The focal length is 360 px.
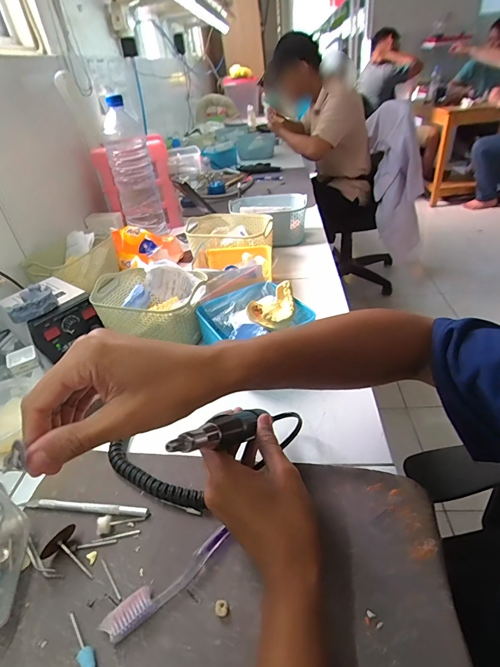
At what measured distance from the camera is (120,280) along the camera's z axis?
0.602 metres

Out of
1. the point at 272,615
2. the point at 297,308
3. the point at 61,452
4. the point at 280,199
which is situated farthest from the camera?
the point at 280,199

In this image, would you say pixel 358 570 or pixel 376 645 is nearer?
pixel 376 645

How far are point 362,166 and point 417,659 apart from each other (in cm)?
190.3

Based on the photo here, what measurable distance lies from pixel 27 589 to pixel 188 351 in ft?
0.842

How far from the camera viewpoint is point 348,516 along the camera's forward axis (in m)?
0.328

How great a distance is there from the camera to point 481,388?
0.305m

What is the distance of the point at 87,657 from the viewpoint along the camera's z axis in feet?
0.856

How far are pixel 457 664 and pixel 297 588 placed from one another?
0.383 feet

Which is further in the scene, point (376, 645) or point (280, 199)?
point (280, 199)

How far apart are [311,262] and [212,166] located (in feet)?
2.836

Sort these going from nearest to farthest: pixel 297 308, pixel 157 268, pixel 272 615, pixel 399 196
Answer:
pixel 272 615 → pixel 297 308 → pixel 157 268 → pixel 399 196

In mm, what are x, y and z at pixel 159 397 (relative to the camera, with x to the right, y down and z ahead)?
(-57, 40, 227)

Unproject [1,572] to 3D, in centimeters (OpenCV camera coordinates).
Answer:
(-20.7, 19.9, 30.4)

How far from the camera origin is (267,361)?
27.4 centimetres

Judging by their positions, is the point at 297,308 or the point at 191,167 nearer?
the point at 297,308

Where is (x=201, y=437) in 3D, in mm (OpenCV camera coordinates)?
(-35, 76, 265)

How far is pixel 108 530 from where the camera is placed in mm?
336

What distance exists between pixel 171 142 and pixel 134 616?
1.584 m

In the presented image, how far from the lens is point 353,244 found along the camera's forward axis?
1.962 meters

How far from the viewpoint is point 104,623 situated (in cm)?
27.5

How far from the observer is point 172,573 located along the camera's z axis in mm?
304

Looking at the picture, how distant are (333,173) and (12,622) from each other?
1907 millimetres
